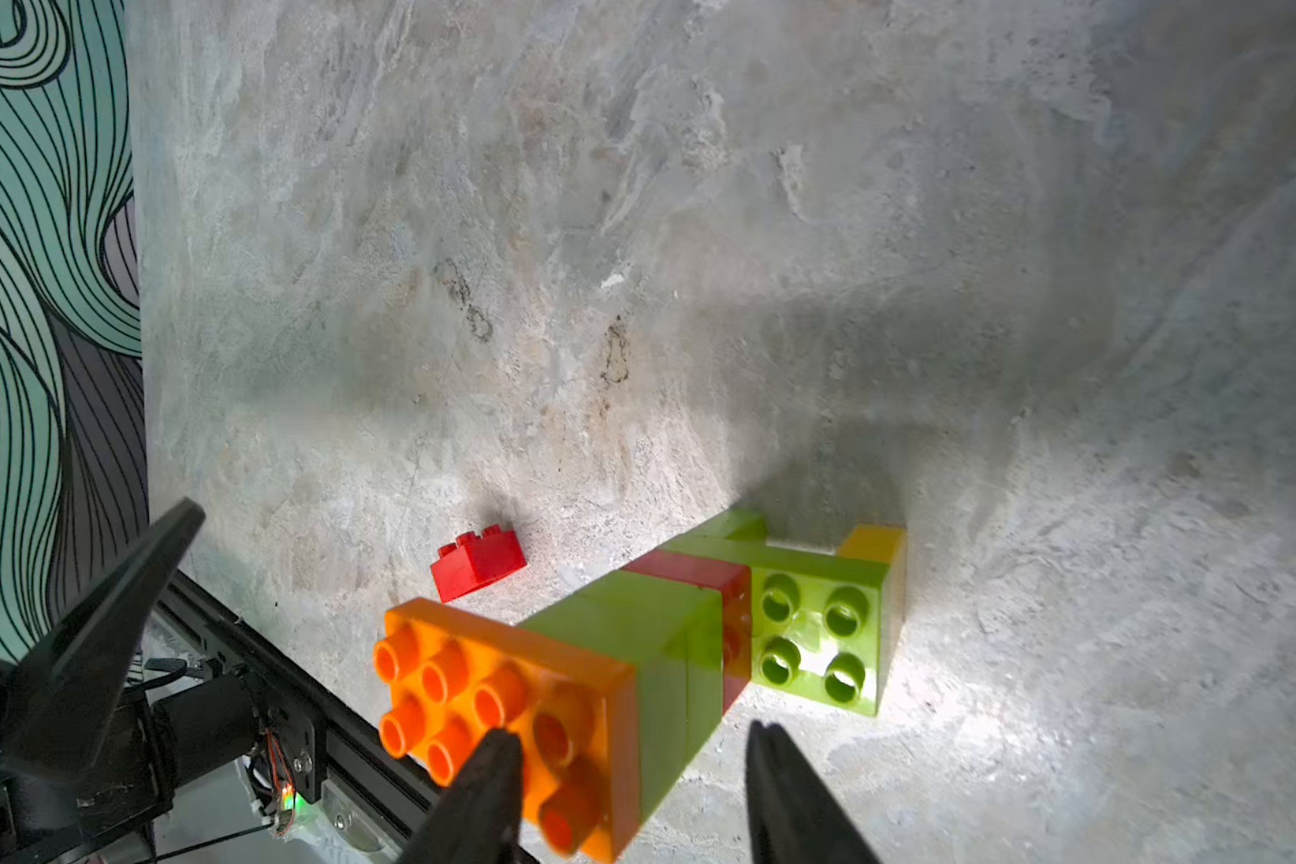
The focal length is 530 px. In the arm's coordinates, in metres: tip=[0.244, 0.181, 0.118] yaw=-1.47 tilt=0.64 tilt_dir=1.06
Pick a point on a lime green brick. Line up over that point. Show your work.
Lime green brick: pixel (816, 597)
Where the gripper would land: (626, 755)
Gap right in the image: about 0.020 m
Gap up in the image: about 0.013 m
Image right, in the arm's axes = (cos(yaw), sin(yaw)) = (cos(-1.47), sin(-1.47)) = (0.101, -0.995)
Image up, in the arm's axes = (-sin(yaw), cos(yaw)) = (0.995, 0.101)
Move = gap right * image right + gap up * image up = 0.020 * (0.101, -0.995) + 0.013 * (0.995, 0.101) = (0.015, -0.019) m
Goal = tip + move = (0.244, 0.181) + (0.015, -0.019) = (0.259, 0.162) m
Distance to move = sqrt(0.015^2 + (-0.019)^2) = 0.024 m
Lined up before moving (within 0.02 m)? 0.024 >= 0.02, so no
